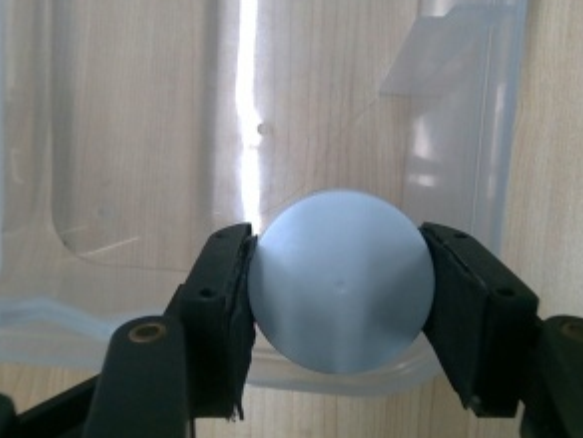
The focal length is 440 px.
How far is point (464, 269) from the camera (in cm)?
8.2
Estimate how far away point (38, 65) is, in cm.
21.2
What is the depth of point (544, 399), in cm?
6.7
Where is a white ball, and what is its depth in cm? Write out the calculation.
Pixel: (340, 275)
Endpoints: (341, 191), (341, 373)
Size in pixels = 373 - 191 = 182 px
Physical size ~ 3.8 cm
Distance from the camera = focal length * physical size / size in pixels = 440 * 3.8 / 182 = 9.2 cm
